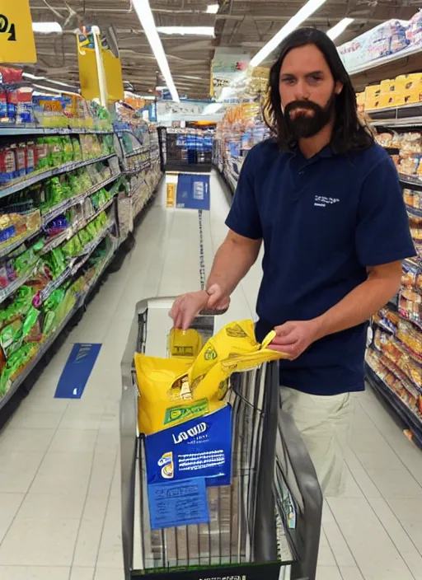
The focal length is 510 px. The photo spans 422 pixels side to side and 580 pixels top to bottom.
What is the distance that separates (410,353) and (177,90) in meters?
23.0

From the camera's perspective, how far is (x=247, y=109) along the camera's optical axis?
823 cm

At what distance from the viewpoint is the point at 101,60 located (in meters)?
6.09

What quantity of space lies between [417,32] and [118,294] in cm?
364

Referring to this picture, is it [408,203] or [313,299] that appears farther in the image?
[408,203]

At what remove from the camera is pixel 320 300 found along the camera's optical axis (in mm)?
1386

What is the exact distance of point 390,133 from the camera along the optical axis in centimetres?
350

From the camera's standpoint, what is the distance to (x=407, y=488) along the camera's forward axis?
8.51ft

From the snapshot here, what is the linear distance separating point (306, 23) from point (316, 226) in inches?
465

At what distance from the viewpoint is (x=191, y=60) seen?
15.6 metres

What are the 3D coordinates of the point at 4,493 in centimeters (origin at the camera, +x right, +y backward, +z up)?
(-101, -248, -99)

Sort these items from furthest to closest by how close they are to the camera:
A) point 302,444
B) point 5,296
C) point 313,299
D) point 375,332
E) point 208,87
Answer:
point 208,87 > point 375,332 > point 5,296 > point 313,299 > point 302,444

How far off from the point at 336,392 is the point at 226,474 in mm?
454

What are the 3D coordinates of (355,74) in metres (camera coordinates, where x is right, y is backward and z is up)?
(1.26, -4.43, 1.88)

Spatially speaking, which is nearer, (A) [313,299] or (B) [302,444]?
(B) [302,444]

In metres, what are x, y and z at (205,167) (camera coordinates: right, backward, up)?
(-0.06, -5.85, 1.41)

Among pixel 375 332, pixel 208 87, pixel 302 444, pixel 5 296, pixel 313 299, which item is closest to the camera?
pixel 302 444

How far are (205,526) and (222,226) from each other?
8.28 metres

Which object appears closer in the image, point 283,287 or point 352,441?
point 283,287

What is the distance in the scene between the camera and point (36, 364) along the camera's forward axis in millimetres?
3551

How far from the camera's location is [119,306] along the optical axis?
5.02 metres

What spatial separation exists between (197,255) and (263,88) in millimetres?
2538

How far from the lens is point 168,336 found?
1616 millimetres
